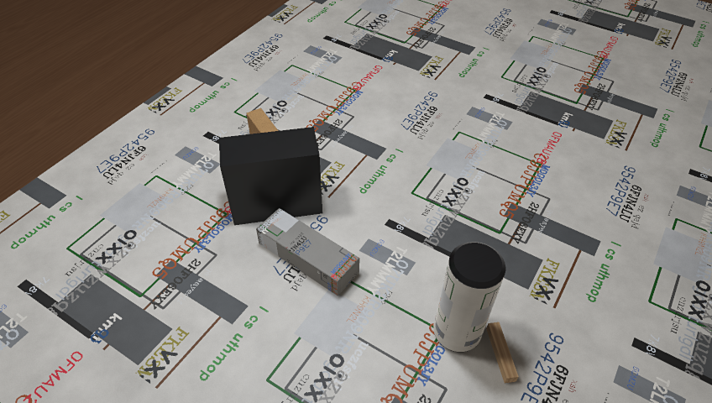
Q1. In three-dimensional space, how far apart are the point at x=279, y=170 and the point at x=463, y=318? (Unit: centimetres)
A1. 27.3

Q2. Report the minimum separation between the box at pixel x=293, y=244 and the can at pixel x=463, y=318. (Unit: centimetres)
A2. 10.7

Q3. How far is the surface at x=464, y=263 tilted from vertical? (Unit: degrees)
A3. 90

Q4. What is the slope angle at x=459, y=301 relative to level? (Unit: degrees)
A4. 90

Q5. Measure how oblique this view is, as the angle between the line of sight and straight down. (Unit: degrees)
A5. 42

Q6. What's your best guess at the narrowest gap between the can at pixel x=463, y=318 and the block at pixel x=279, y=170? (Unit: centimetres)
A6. 20.5

